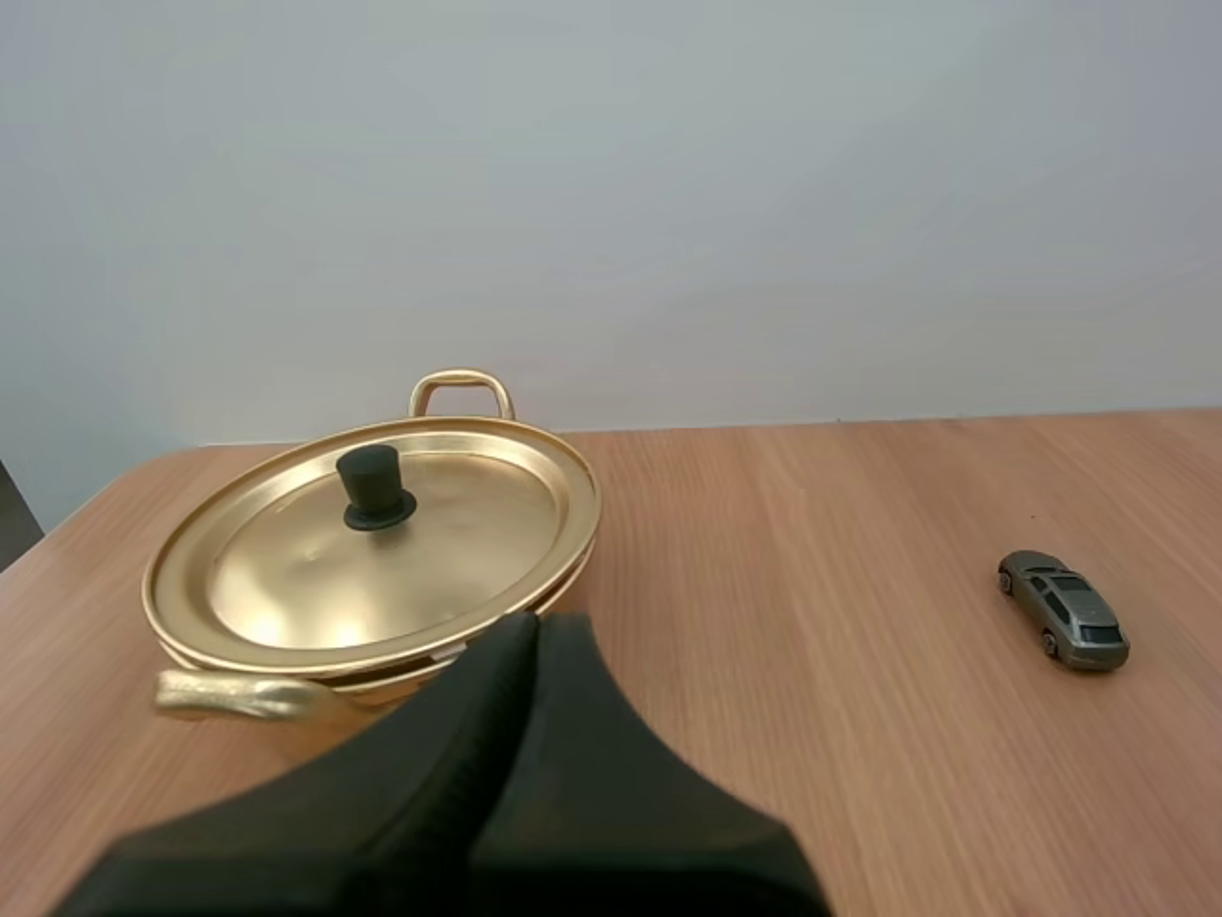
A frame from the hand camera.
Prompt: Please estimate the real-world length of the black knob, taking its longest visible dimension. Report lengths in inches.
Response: 1.2

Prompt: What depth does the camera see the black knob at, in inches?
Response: 10.7

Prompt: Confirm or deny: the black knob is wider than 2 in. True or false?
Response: false

